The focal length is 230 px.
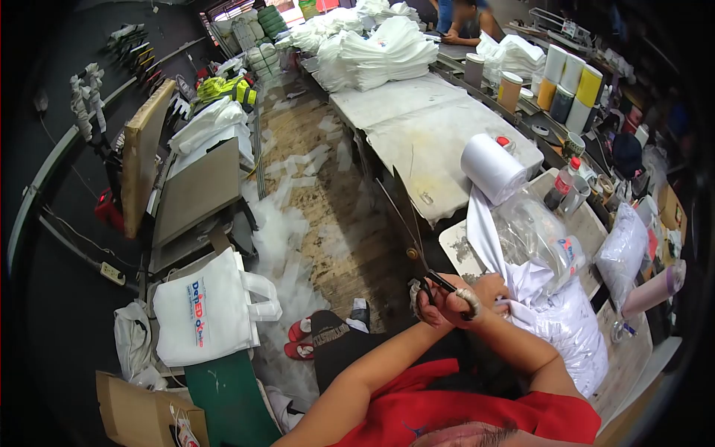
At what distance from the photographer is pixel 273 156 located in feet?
7.056

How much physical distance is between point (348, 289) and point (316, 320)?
60.4 cm

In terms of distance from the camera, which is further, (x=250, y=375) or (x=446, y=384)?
(x=250, y=375)

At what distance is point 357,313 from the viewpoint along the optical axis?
1.167 meters

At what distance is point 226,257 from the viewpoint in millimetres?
608

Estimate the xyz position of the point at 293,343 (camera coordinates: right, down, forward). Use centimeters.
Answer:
(-37.8, 73.1, 116.7)

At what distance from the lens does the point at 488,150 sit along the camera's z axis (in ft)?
1.560

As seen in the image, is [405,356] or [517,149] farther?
[517,149]

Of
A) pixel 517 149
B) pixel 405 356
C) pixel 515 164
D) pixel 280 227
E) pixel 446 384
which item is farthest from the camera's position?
pixel 280 227

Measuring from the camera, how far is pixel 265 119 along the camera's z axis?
2.630 m

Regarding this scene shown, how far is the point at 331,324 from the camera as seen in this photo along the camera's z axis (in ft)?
2.283

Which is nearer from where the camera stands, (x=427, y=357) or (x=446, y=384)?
(x=446, y=384)

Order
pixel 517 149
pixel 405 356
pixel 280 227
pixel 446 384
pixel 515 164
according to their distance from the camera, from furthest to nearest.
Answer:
pixel 280 227 → pixel 517 149 → pixel 515 164 → pixel 446 384 → pixel 405 356

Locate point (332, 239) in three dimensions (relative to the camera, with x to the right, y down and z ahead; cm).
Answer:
(-17.2, 14.0, 153.0)

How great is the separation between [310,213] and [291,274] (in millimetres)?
479

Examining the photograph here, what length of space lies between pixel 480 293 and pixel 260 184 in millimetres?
1995

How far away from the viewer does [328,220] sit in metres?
1.623

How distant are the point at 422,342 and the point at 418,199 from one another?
0.373 metres

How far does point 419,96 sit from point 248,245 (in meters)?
1.378

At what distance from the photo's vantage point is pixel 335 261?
1446 mm

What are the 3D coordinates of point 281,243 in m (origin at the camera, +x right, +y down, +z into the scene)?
(-0.545, 0.176, 1.569)

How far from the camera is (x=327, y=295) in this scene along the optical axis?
1.323 meters

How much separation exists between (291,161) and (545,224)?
201.5 cm
